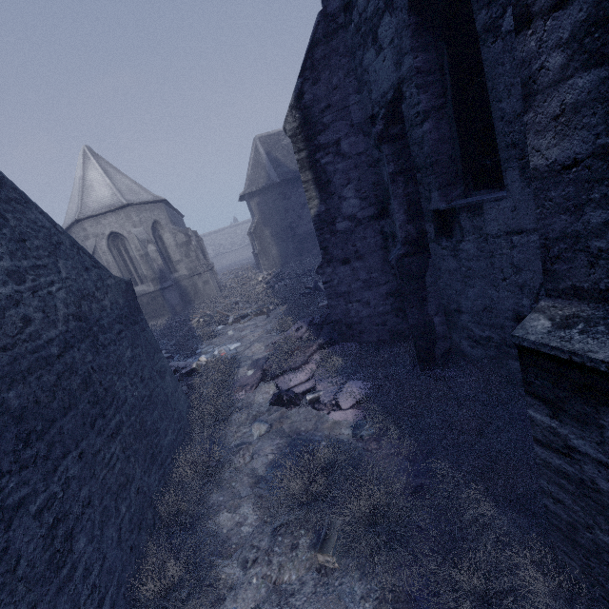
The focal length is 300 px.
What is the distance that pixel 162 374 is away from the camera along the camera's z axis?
573 cm

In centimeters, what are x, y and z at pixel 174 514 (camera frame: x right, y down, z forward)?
(-174, 281, 408)

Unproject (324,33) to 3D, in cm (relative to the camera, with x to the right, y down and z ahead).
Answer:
(33, -434, 488)

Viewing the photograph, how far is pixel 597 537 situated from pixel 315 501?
101 inches

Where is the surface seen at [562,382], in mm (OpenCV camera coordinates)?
(1389, 417, 1637)

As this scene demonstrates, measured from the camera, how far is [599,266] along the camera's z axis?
1.50 meters

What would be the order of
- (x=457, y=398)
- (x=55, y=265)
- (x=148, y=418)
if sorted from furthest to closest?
(x=148, y=418), (x=457, y=398), (x=55, y=265)

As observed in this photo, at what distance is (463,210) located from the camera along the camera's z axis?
3.81 metres

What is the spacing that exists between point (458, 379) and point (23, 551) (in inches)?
203

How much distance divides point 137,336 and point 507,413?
580 cm

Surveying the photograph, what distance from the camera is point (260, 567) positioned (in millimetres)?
3146

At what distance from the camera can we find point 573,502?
6.21 ft

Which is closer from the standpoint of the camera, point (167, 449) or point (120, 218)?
point (167, 449)

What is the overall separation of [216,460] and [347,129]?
590cm

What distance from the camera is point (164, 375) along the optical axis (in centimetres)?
579

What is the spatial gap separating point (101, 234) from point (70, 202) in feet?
11.7

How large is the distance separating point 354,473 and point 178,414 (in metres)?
3.63

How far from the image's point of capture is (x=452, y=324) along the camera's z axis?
4867 millimetres

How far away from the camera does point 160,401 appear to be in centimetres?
524

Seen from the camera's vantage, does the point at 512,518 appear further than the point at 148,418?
No

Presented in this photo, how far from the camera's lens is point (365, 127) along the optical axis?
5152 millimetres

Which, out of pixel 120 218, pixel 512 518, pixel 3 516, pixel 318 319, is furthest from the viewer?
pixel 120 218

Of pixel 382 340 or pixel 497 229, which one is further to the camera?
pixel 382 340
